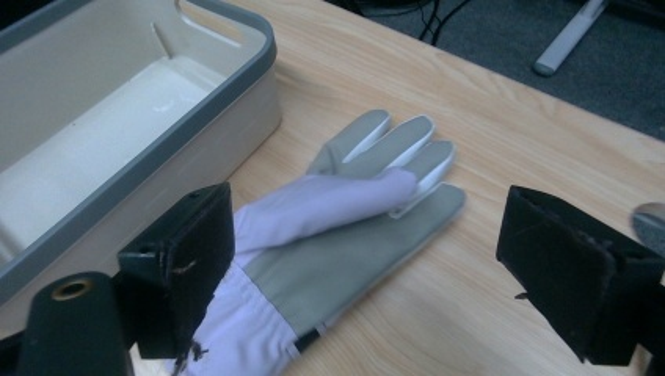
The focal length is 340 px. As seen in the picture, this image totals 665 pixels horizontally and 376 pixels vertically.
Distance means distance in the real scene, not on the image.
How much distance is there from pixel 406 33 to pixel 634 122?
0.80m

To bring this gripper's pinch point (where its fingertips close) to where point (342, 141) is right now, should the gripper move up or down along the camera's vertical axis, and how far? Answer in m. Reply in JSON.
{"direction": "up", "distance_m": 0.043}

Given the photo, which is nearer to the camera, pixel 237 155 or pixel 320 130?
pixel 237 155

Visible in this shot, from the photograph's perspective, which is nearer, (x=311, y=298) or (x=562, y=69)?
(x=311, y=298)

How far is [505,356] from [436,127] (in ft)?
0.61

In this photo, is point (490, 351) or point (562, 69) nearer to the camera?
point (490, 351)

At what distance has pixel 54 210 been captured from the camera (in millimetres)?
280

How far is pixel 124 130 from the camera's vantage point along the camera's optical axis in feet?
1.05

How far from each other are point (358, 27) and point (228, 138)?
222mm

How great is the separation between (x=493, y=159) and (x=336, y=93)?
0.509 feet

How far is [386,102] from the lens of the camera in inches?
12.75

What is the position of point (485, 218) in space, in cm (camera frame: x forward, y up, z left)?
(25.8, -2.4, -11.6)

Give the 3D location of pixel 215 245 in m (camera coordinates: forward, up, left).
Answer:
(0.081, -0.014, 0.028)

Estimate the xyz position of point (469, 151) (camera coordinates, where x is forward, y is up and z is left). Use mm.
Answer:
(291, 31, -118)

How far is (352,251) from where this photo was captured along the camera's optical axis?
0.730 feet

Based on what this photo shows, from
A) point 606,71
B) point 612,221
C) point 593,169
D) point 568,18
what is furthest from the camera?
point 568,18

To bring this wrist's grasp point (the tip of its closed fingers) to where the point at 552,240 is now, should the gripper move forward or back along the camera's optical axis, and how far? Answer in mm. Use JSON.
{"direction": "back", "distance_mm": 39}

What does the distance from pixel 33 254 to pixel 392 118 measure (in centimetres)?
26.8

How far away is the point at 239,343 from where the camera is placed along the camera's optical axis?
192mm

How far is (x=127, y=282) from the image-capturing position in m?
0.06

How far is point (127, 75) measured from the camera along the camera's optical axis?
34.9cm

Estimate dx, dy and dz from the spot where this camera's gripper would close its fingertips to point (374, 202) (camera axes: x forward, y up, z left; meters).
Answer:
(0.099, -0.003, -0.017)

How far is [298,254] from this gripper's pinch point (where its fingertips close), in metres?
0.12

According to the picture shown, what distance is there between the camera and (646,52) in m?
1.17

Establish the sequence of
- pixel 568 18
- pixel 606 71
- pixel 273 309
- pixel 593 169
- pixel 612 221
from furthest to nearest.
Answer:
1. pixel 568 18
2. pixel 606 71
3. pixel 593 169
4. pixel 612 221
5. pixel 273 309

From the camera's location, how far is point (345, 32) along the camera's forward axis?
0.38 m

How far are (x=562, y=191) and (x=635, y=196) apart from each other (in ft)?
0.18
